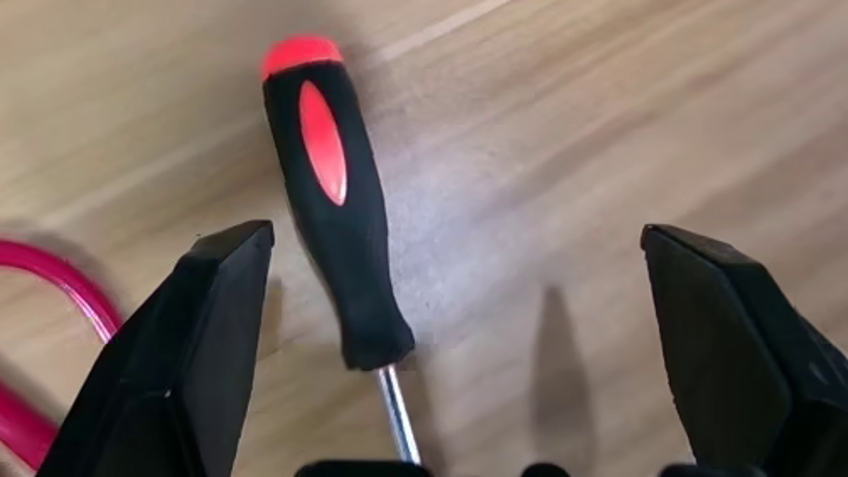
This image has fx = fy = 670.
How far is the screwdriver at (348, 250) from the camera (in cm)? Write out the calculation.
Real span ~ 1.9 cm
Opposite edges: (312, 260), (386, 241)
Span in the image = sqrt((386 - 312)**2 + (260 - 241)**2) = 76 px
Distance from the camera = focal length * real span / span in the image = 670 * 1.9 / 76 = 16.8 cm
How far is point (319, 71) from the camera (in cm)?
16.3
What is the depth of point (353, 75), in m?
0.188
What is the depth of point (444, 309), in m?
0.177
